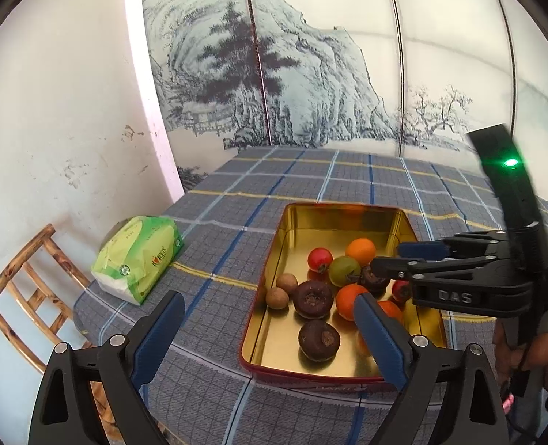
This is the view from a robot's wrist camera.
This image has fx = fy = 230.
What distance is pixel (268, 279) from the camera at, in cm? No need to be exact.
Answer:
24 centimetres
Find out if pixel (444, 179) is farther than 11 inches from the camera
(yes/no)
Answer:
yes
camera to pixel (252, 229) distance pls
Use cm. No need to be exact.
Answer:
37 centimetres
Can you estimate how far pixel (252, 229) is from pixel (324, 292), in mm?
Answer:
184 millimetres
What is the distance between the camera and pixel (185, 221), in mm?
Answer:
411 millimetres
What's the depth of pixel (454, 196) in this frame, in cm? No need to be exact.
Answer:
40 centimetres
